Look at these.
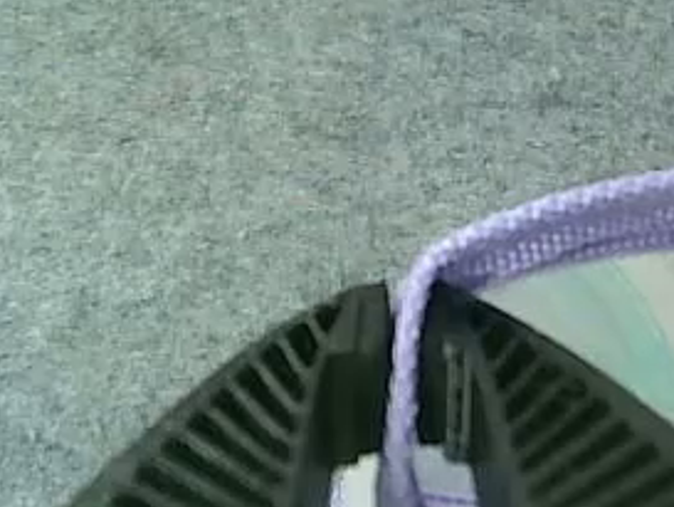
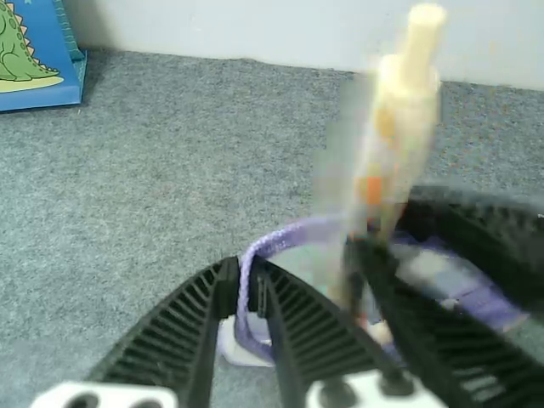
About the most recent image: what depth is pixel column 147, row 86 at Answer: roughly 45.0 cm
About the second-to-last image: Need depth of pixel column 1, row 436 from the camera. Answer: roughly 33.7 cm
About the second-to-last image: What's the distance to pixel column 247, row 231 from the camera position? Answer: roughly 36.2 cm
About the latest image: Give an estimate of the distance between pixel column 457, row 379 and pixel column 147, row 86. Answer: roughly 43.9 cm
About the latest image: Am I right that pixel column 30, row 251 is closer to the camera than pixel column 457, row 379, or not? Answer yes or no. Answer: no
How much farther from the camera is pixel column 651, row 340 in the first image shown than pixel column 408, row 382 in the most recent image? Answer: 24.3 cm
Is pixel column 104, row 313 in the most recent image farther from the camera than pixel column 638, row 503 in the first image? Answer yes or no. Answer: yes
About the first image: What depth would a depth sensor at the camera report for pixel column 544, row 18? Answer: roughly 39.0 cm
